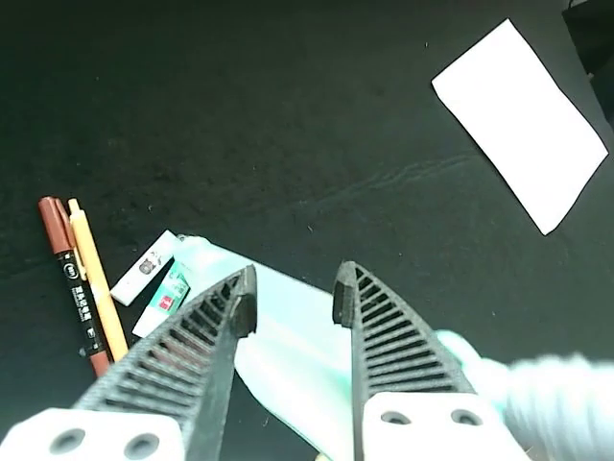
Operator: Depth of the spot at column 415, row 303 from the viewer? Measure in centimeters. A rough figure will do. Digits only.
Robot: 39
